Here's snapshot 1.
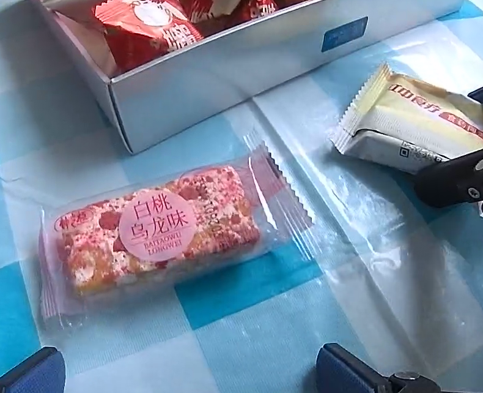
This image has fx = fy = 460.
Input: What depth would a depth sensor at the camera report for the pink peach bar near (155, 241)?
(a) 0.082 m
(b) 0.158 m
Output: (b)
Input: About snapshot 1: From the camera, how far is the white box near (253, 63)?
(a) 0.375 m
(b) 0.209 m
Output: (b)
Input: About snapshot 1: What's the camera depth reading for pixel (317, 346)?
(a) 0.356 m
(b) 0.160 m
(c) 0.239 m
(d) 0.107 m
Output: (b)
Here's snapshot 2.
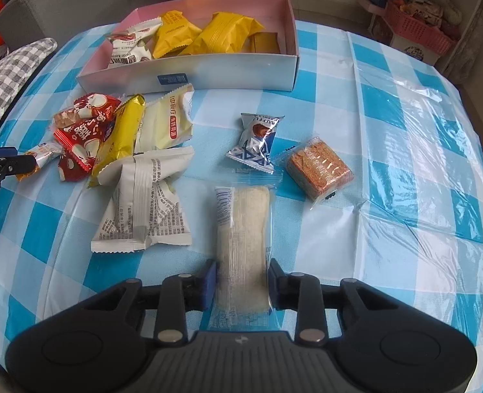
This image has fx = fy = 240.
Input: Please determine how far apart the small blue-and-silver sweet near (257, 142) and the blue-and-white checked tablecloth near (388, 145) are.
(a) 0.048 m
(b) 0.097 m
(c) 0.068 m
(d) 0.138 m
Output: (d)
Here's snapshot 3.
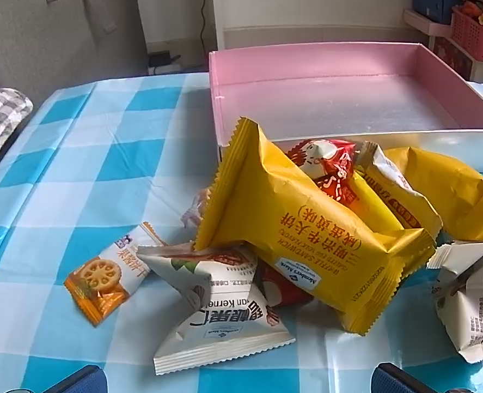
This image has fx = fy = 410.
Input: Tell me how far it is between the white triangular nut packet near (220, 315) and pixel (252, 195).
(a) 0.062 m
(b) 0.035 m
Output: (a)
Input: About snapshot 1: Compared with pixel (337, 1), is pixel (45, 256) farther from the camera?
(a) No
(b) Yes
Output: (a)
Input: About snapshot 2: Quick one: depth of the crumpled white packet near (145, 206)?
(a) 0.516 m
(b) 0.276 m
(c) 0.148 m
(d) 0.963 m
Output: (c)
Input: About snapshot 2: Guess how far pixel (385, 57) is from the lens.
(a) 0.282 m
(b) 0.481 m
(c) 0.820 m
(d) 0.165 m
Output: (a)
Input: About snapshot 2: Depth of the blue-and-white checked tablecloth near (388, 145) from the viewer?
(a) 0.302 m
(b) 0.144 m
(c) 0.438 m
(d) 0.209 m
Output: (d)
